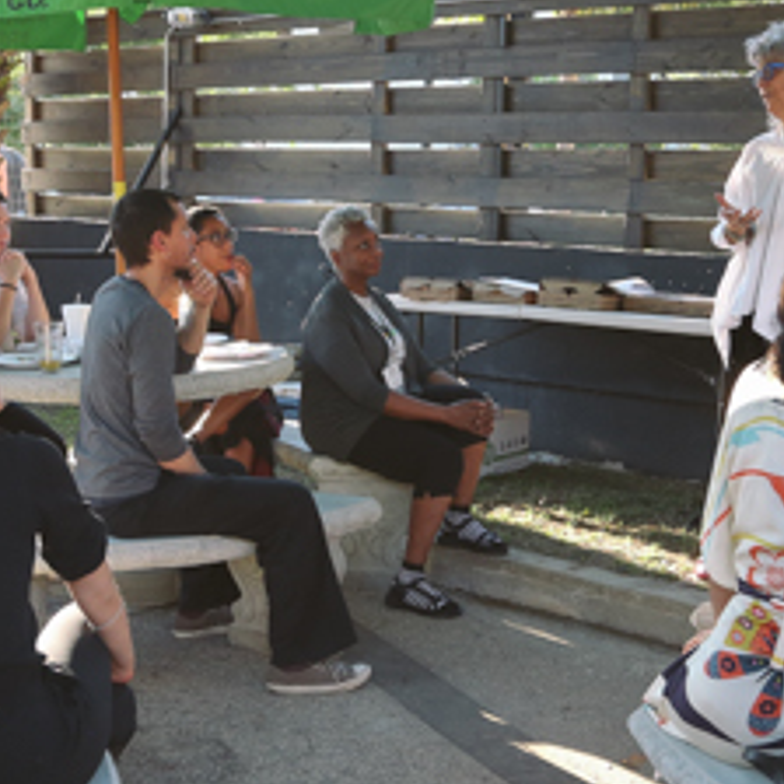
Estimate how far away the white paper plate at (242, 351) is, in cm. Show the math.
Edge pixels: (199, 353), (289, 353)
Physical size ≈ 35.3 cm
Size in pixels = 289 - 199 = 90 px
Focal length ≈ 1540 px
Depth = focal length × physical size / size in pixels = 1540 × 35.3 / 90 = 604.0 cm
